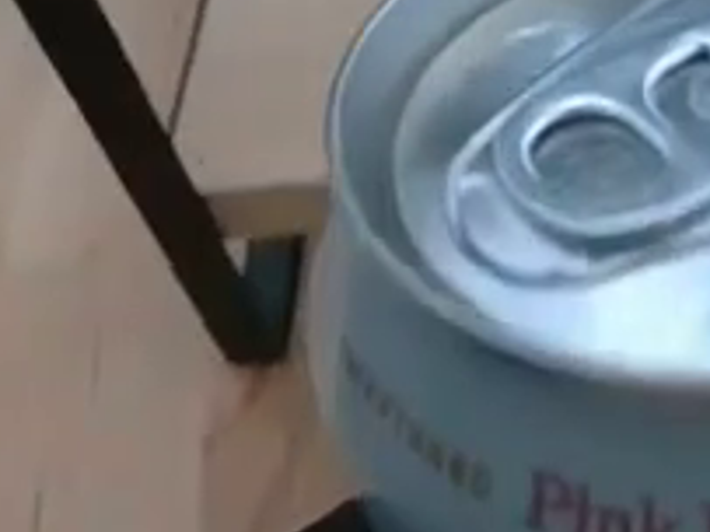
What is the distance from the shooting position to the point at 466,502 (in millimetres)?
76

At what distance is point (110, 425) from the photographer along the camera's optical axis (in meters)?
0.228

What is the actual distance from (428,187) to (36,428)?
0.545ft

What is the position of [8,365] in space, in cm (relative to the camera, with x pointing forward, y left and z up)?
(24.5, 6.5, -2.0)

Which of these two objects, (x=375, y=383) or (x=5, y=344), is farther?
(x=5, y=344)

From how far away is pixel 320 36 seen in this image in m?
0.224

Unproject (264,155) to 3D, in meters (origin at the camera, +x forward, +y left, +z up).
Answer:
(0.203, 0.014, 0.018)

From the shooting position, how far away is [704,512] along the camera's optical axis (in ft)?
0.221

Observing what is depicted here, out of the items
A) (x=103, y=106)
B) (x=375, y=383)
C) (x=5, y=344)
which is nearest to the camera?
(x=375, y=383)

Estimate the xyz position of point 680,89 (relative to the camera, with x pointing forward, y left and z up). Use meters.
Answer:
(0.082, -0.024, 0.013)

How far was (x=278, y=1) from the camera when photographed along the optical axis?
9.24 inches

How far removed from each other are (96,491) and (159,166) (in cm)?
6.3

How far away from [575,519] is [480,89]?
3.5 centimetres

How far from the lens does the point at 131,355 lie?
0.787 feet

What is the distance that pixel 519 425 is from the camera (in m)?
0.072

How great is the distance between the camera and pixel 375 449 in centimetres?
8.3

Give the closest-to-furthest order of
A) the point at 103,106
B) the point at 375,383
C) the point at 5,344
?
the point at 375,383 < the point at 103,106 < the point at 5,344

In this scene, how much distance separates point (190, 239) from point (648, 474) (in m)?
0.147

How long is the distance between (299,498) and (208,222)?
0.050 metres

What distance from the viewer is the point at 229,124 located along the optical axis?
211mm

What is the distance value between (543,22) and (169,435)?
14.8cm
